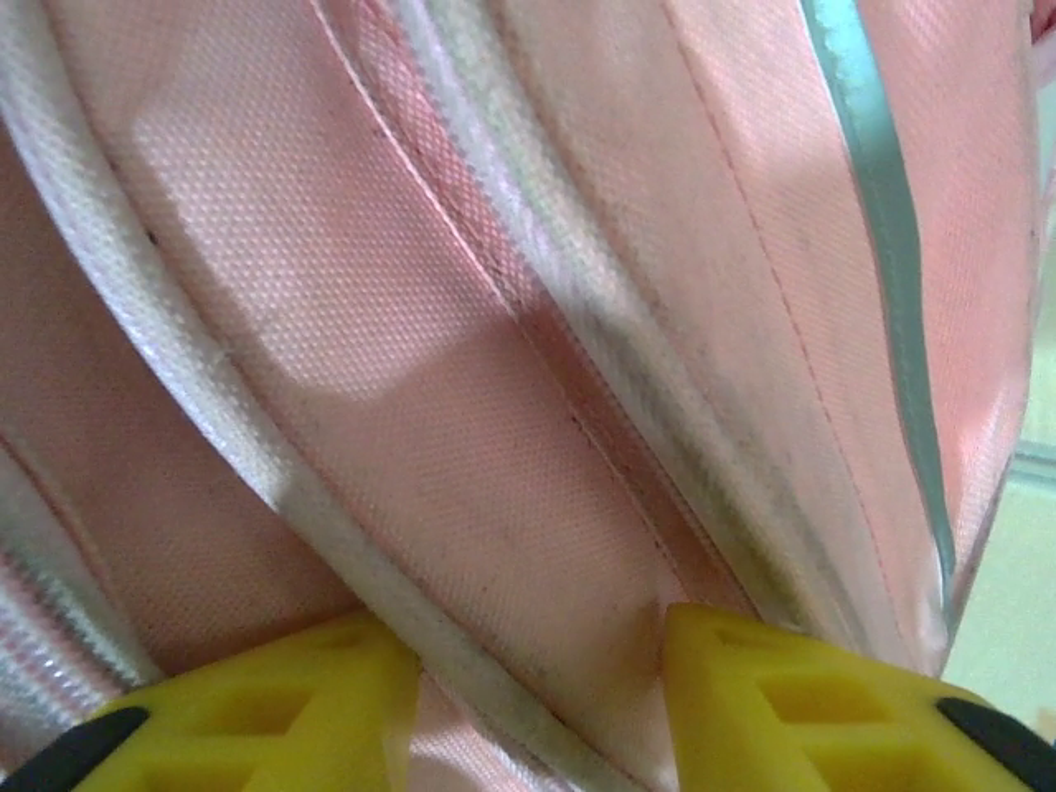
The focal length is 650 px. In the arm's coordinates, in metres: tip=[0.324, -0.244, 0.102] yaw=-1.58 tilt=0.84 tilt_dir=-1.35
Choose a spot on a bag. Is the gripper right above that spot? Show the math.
Bag: pixel (507, 325)
Where the gripper would land: (539, 636)
Error right in the picture ≈ -0.005 m
Error up in the picture ≈ 0.046 m
Picture right, in the arm's axes = (cos(yaw), sin(yaw)) = (cos(-1.58), sin(-1.58)) = (-0.009, -1.000)
Picture up, in the arm's axes = (-sin(yaw), cos(yaw)) = (1.000, -0.009)
Move = error right × picture right + error up × picture up = -0.005 × (-0.009, -1.000) + 0.046 × (1.000, -0.009) = (0.046, 0.005) m
Goal = tip + move = (0.324, -0.244) + (0.046, 0.005) = (0.370, -0.239) m
Length of the move = √(0.046² + 0.005²) = 0.046 m
Lined up (within 0.02 m)? 0.046 ≥ 0.02, so no
